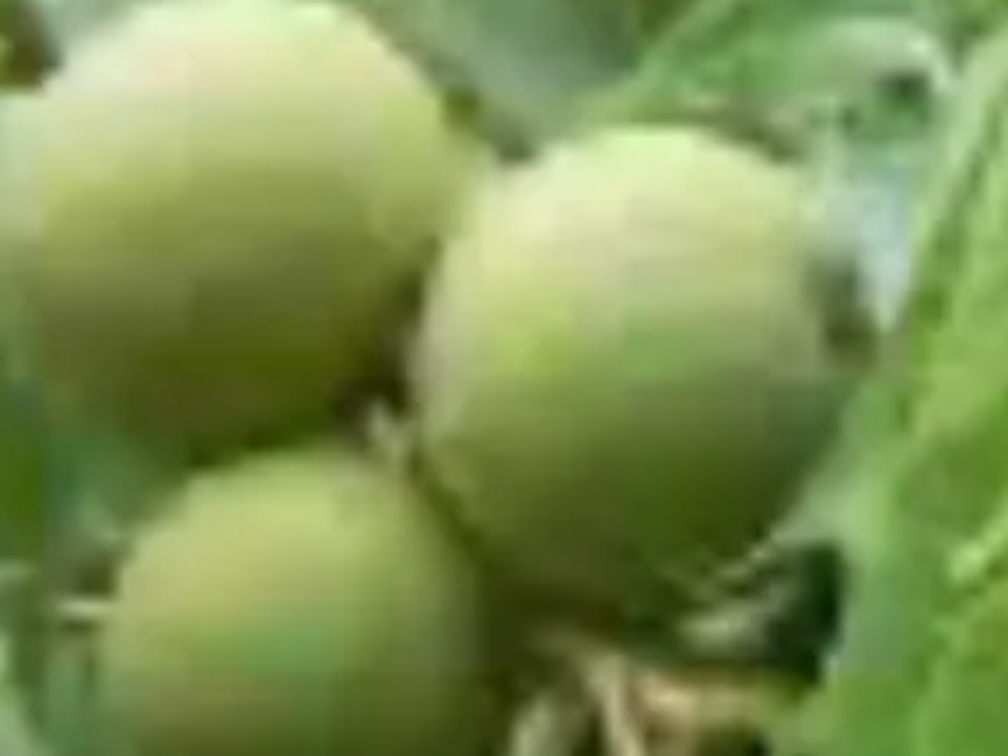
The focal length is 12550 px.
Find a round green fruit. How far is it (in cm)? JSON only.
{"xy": [215, 218], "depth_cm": 125.8}
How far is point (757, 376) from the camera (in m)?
1.248
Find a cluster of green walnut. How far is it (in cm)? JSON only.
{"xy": [386, 390], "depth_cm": 128.6}
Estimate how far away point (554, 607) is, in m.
1.270
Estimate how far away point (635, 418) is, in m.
1.241
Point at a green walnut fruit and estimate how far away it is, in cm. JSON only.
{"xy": [628, 365], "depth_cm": 123.6}
